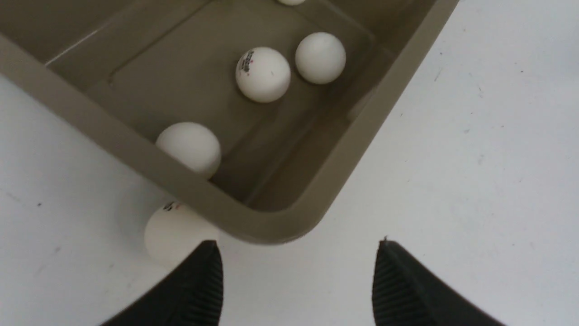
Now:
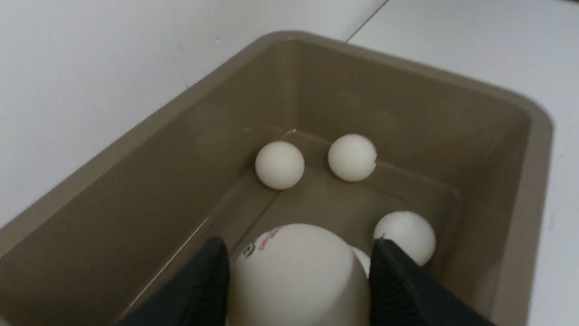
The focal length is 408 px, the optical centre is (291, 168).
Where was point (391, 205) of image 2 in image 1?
[316, 34]
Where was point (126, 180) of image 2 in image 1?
out of view
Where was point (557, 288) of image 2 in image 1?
[425, 122]
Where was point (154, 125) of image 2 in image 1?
out of view
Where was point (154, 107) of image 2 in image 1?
out of view
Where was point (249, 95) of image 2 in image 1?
out of view
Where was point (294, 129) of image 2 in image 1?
out of view
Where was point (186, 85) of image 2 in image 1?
out of view
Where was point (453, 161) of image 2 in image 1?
[377, 4]
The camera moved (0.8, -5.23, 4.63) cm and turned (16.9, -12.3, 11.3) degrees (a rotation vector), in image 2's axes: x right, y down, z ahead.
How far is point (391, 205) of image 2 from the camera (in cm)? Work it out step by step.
Same point in image 1: (316, 34)
Lens distortion: small
With the camera's turn undone = (316, 34) rotated by (-16.9, 12.3, -11.3) degrees = (388, 146)
Disparity in y = 146 - 205 = -59 px
Pixels from centre = 146 - 168 = -22 px
Depth = (focal length · move down - pixels from centre · move ahead) / disparity = (408 · (-5.23) - (-22) · 4.63) / (-59) = (-2133.84 - (-101.86)) / (-59) = -2031.98 / (-59) = 34.4 cm
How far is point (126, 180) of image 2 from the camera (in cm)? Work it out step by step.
Same point in image 1: out of view, so can't triangulate
Depth ≈ 24.5 cm
